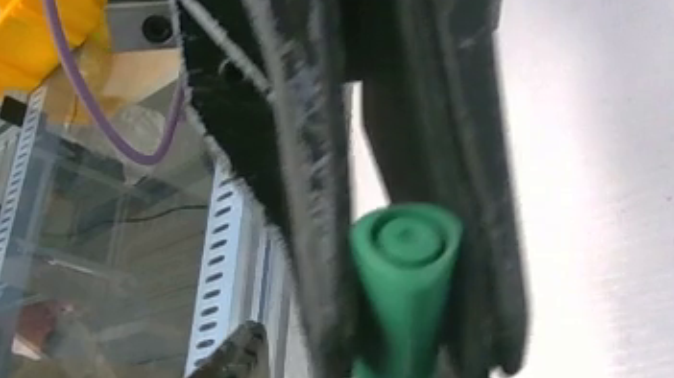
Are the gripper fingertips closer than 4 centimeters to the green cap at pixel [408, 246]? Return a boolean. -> false
